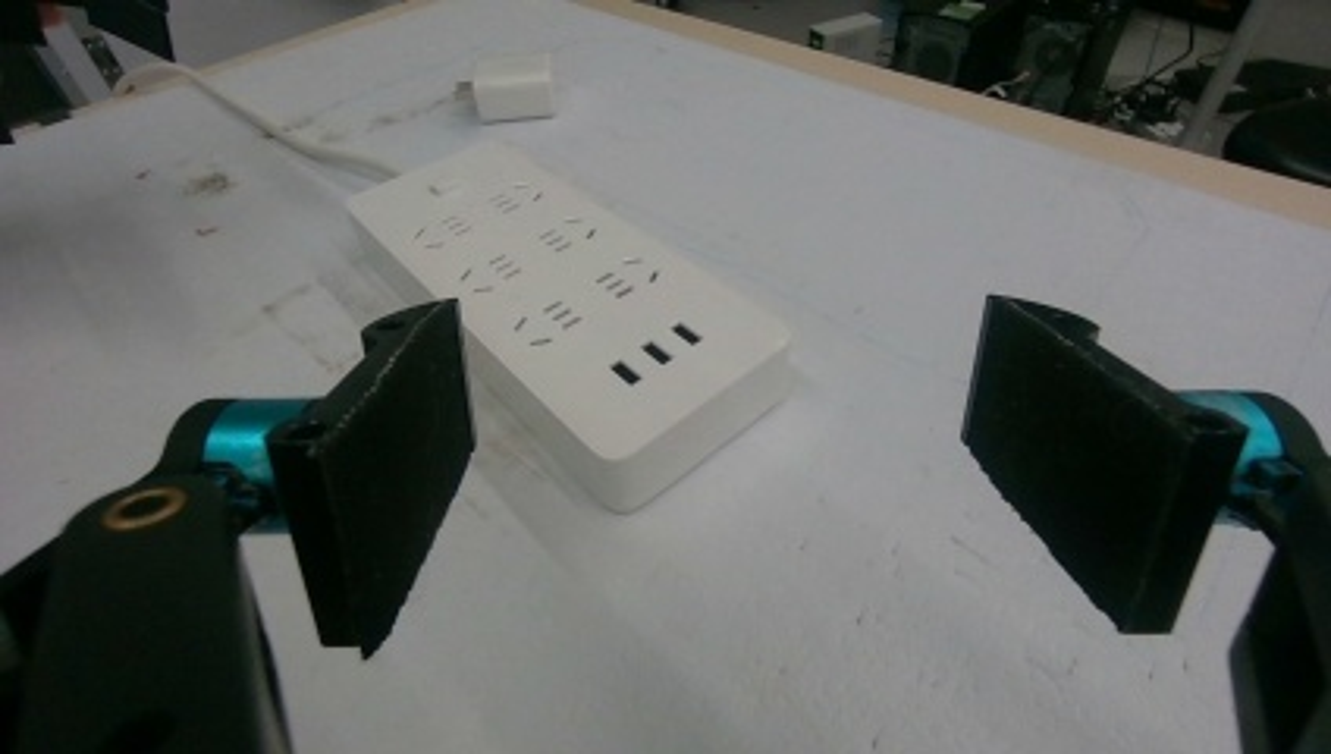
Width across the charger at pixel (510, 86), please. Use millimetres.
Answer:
39
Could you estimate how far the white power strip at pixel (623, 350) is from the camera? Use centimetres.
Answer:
24.1
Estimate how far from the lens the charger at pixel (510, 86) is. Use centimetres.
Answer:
42.3
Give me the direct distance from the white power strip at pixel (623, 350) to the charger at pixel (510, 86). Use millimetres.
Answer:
263
